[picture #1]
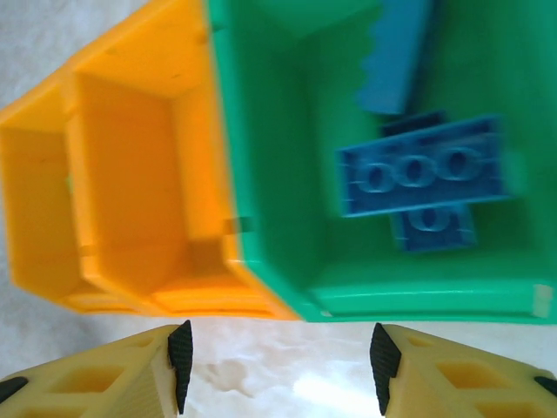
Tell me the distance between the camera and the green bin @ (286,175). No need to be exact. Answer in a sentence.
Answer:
The green bin @ (286,175) sits 17 centimeters from the camera.
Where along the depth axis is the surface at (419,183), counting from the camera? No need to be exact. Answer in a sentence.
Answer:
The depth of the surface at (419,183) is 14 centimeters.
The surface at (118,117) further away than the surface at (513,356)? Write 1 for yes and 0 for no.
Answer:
1
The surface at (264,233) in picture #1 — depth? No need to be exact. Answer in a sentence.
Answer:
The surface at (264,233) in picture #1 is at a depth of 15 centimeters.
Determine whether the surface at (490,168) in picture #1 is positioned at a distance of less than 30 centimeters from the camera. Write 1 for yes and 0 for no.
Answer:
1
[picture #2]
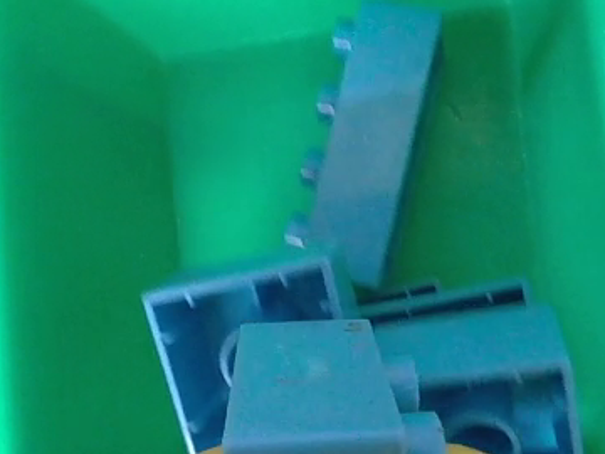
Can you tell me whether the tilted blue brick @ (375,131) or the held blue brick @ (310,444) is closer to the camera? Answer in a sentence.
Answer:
In this photo, of the tilted blue brick @ (375,131) and the held blue brick @ (310,444), the one closer to the camera is the held blue brick.
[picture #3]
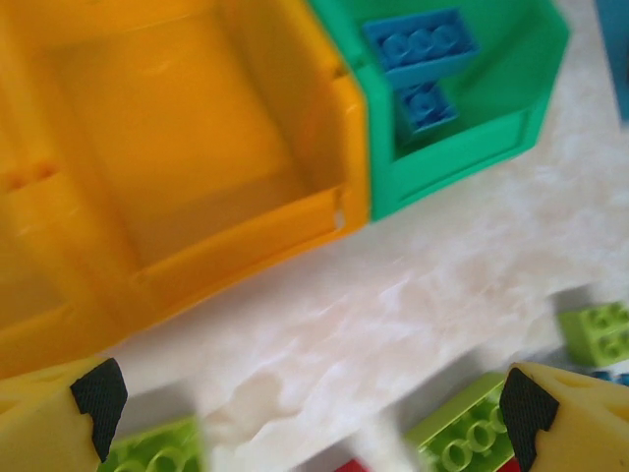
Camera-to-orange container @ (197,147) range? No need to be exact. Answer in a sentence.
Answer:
Seen from the camera, the orange container @ (197,147) lies at a depth of 22 centimeters.
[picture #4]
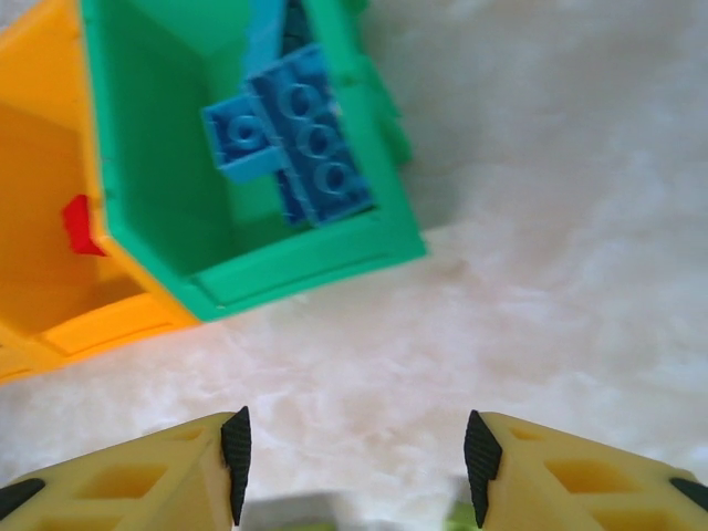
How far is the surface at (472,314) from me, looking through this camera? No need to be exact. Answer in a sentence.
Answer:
As far as I can tell, the surface at (472,314) is 20 centimeters from the camera.
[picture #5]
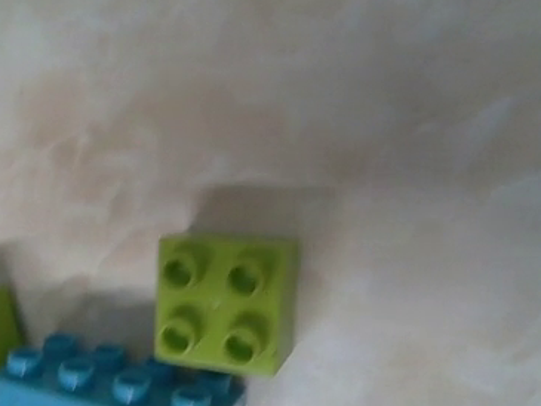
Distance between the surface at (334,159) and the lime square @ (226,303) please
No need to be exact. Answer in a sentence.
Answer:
The surface at (334,159) and the lime square @ (226,303) sit about 5 centimeters from each other.
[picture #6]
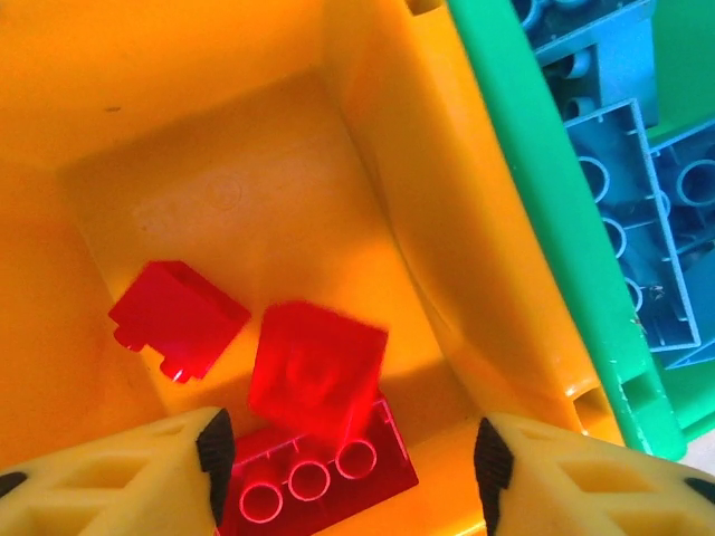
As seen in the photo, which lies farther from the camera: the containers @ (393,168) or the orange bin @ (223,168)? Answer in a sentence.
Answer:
Between the orange bin @ (223,168) and the containers @ (393,168), the one that lies farther from the camera is the orange bin.
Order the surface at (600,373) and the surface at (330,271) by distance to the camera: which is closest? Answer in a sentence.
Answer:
Between the surface at (330,271) and the surface at (600,373), the nearer to the camera turns out to be the surface at (600,373).
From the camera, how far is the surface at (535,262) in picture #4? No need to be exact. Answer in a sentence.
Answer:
From where the picture was taken, the surface at (535,262) in picture #4 is about 19 centimeters away.
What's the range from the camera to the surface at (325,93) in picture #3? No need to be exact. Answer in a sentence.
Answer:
The surface at (325,93) in picture #3 lies at roughly 16 centimeters from the camera.
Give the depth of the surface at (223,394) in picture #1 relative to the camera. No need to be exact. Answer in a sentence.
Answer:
The surface at (223,394) in picture #1 lies at roughly 27 centimeters from the camera.
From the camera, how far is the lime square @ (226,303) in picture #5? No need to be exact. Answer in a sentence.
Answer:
The depth at the lime square @ (226,303) in picture #5 is 14 centimeters.
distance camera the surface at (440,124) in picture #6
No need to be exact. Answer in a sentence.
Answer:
The camera is separated from the surface at (440,124) in picture #6 by 9 centimeters.
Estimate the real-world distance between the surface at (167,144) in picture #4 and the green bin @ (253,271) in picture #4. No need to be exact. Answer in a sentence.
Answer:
Going straight from the surface at (167,144) in picture #4 to the green bin @ (253,271) in picture #4 covers 8 centimeters.
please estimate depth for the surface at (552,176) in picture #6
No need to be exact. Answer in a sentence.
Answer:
Relative to the camera, the surface at (552,176) in picture #6 sits at a depth of 9 centimeters.
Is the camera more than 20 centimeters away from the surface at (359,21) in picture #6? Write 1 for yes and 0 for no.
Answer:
0
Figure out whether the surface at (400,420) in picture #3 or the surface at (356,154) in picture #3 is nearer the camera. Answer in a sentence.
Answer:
Comparing how far the surface at (356,154) in picture #3 and the surface at (400,420) in picture #3 are from the camera, the nearer is the surface at (356,154) in picture #3.
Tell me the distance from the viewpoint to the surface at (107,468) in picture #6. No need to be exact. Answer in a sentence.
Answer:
Relative to the camera, the surface at (107,468) in picture #6 sits at a depth of 7 centimeters.
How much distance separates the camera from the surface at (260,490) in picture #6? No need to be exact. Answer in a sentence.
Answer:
From where the picture was taken, the surface at (260,490) in picture #6 is about 14 centimeters away.
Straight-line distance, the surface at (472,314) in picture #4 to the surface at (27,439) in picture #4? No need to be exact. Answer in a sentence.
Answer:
The Euclidean distance from the surface at (472,314) in picture #4 to the surface at (27,439) in picture #4 measures 34 centimeters.
